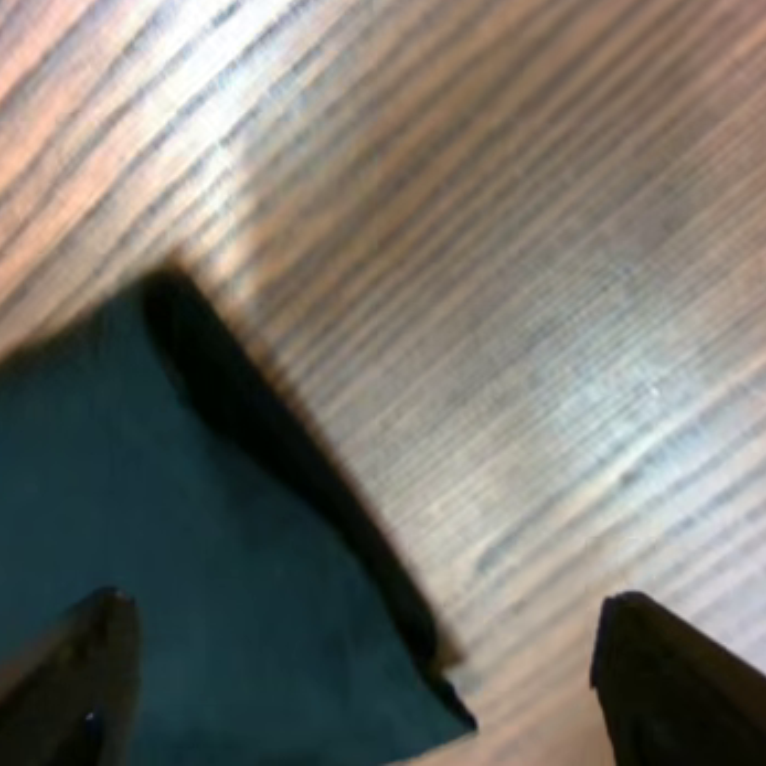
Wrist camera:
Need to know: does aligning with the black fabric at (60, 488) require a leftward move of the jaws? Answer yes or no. yes
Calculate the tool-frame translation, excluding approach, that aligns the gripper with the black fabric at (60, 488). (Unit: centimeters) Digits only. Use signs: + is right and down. [-8.3, 3.9]
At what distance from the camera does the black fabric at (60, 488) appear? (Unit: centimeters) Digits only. 19.2
